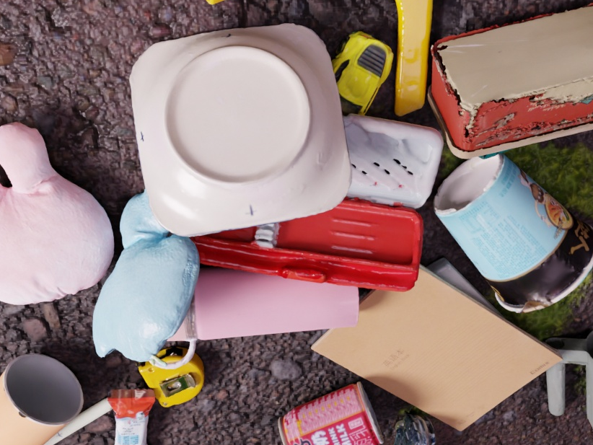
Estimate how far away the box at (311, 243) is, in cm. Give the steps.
Edges: (193, 239), (422, 237)
True size across the line of sight ≈ 19.6 cm
Size in pixels = √((422 − 193)² + (239 − 237)²) = 229 px
Focal length ≈ 660 px
Distance from the camera = focal length × true size ÷ size in pixels = 660 × 19.6 ÷ 229 = 56.5 cm
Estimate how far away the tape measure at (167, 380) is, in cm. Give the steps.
Edges: (149, 388), (199, 356)
True size across the line of sight ≈ 5.8 cm
Size in pixels = √((199 − 149)² + (388 − 356)²) = 59 px
Distance from the camera = focal length × true size ÷ size in pixels = 660 × 5.8 ÷ 59 = 64.9 cm
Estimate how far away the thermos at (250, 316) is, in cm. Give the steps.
Edges: (168, 340), (359, 305)
True size across the line of sight ≈ 17.8 cm
Size in pixels = √((359 − 168)² + (340 − 305)²) = 194 px
Distance from the camera = focal length × true size ÷ size in pixels = 660 × 17.8 ÷ 194 = 60.6 cm
